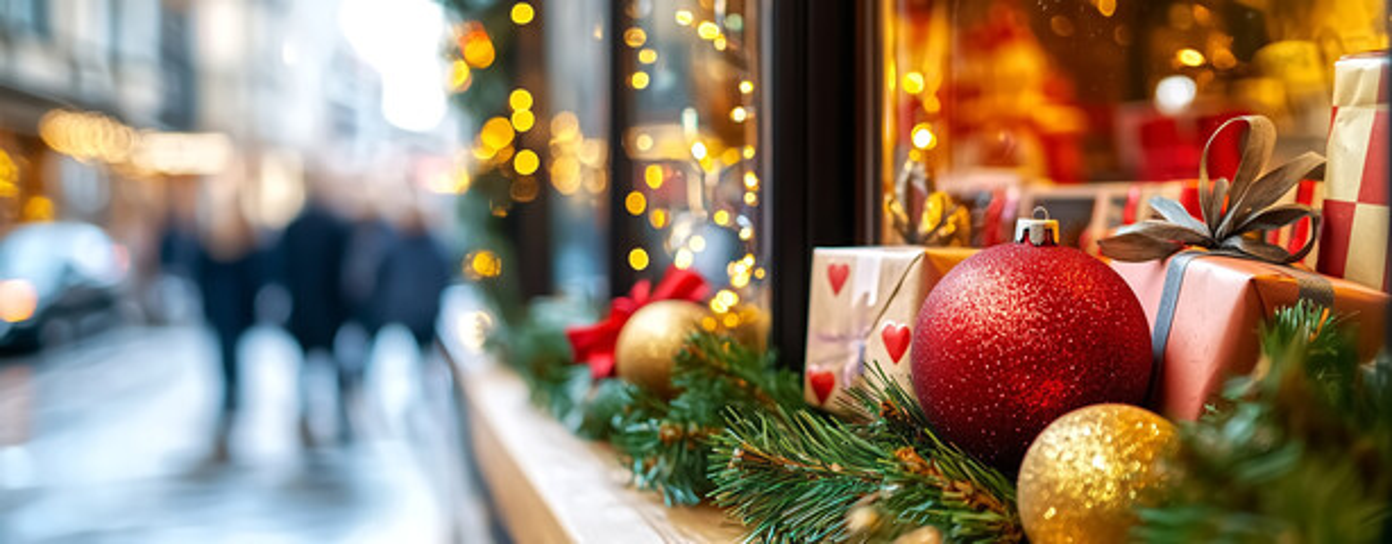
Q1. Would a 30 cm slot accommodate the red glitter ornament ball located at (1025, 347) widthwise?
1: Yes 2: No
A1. 1

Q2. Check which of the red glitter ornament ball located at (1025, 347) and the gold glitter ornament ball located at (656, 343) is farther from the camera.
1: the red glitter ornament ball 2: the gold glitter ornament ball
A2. 2

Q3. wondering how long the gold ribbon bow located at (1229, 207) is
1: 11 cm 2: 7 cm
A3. 1

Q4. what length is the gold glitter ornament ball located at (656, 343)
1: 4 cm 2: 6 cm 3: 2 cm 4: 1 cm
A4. 2

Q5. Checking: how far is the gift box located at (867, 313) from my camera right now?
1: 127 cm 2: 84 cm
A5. 2

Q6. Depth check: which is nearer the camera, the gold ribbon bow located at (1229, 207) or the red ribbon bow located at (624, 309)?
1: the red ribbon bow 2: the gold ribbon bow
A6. 2

